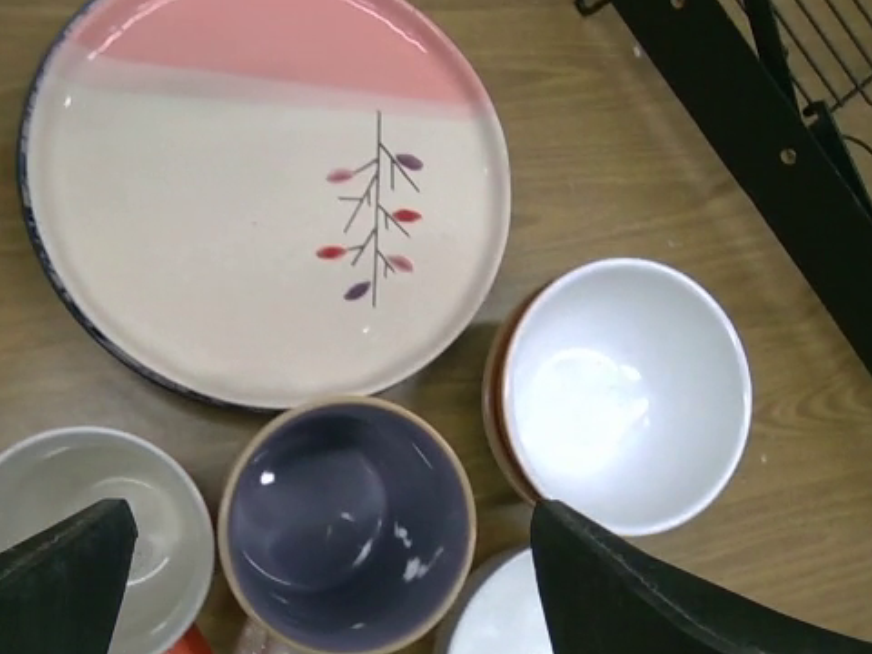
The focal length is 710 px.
Q1. Imagine wiping the image blank with a sideways stroke beginning at the right border. Does the bowl seen at (x=624, y=395) vanish ahead of the centre point?
A1. yes

Q2. Drag the bowl seen at (x=624, y=395) horizontally toward the nearest side edge of the frame. Which of its sides is at the front, left or right?
A2. right

